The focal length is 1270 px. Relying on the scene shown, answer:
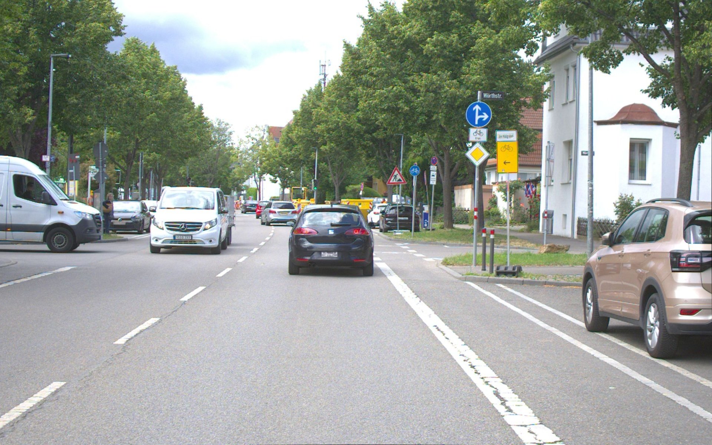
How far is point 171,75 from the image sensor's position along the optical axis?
236 ft

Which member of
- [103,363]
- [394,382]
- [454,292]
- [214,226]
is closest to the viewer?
[394,382]

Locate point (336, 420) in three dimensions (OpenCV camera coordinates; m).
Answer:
(-0.12, 1.39, 8.76)

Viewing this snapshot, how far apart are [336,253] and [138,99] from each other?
65.9 feet

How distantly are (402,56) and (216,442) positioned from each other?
142 feet

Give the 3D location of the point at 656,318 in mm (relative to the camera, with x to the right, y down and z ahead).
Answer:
(3013, 996, 12641)

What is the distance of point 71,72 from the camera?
43.2 m

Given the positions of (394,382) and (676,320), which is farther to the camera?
(676,320)

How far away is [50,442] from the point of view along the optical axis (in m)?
7.83

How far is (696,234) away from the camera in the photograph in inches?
477

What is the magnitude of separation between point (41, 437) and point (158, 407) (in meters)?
1.26

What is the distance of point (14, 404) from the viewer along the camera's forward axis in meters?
9.23

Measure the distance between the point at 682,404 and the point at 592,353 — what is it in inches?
126

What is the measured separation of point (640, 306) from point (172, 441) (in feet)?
21.8

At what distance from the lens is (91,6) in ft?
140

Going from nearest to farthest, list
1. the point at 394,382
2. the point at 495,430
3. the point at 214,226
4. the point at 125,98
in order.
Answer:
1. the point at 495,430
2. the point at 394,382
3. the point at 214,226
4. the point at 125,98

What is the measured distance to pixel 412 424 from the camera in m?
8.66

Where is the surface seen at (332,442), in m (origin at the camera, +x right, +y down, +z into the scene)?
(-0.13, 1.41, 8.01)

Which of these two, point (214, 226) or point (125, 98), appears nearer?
point (214, 226)

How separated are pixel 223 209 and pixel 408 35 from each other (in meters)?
15.1

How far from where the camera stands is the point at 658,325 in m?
12.7

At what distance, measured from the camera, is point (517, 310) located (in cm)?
1815

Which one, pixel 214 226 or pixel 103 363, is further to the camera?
pixel 214 226
